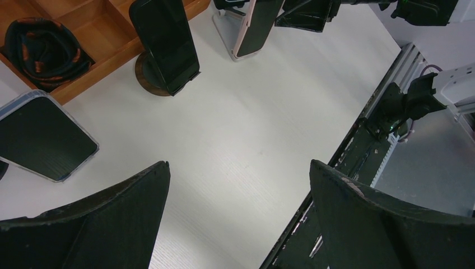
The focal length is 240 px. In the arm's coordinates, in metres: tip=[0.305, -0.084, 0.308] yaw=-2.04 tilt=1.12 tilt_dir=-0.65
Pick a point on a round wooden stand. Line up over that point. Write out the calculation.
Round wooden stand: pixel (147, 75)
Where the gripper would land: (178, 179)
Offset right in the image: about -0.064 m
Offset up in the image: about 0.177 m
Image right, in the arm's axes = (cos(yaw), sin(yaw)) = (cos(-2.04), sin(-2.04)) = (-0.452, -0.892)
Image up, in the arm's axes = (-sin(yaw), cos(yaw)) = (0.892, -0.452)
Move = offset right * image right + offset up * image up = -0.064 * (-0.452, -0.892) + 0.177 * (0.892, -0.452) = (0.187, -0.023) m
Target = tip + move = (0.305, -0.084) + (0.187, -0.023) = (0.492, -0.107) m
Length of the move = sqrt(0.187^2 + (-0.023)^2) = 0.188 m
Lined up before moving (within 0.02 m)? 0.188 >= 0.02, so no
